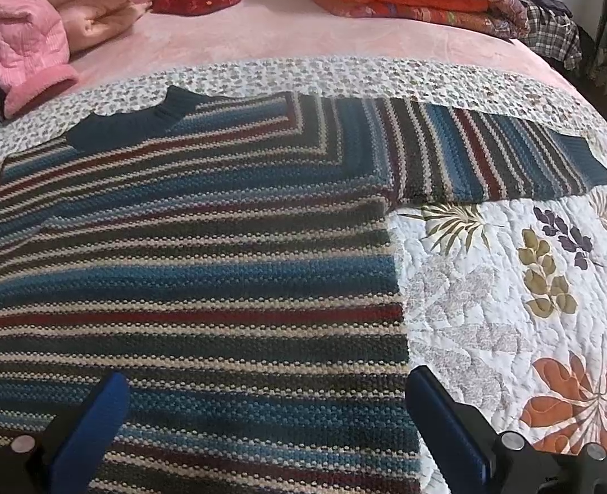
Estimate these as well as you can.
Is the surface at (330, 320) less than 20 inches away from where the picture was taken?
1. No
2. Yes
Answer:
2. Yes
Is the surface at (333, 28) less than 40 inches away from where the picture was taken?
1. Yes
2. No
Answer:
1. Yes
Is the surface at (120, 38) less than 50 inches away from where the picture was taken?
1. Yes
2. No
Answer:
1. Yes
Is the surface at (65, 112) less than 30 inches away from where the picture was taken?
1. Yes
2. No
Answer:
1. Yes
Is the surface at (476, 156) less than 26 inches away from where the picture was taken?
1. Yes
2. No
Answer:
1. Yes
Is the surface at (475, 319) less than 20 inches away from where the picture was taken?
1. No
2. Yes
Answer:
2. Yes
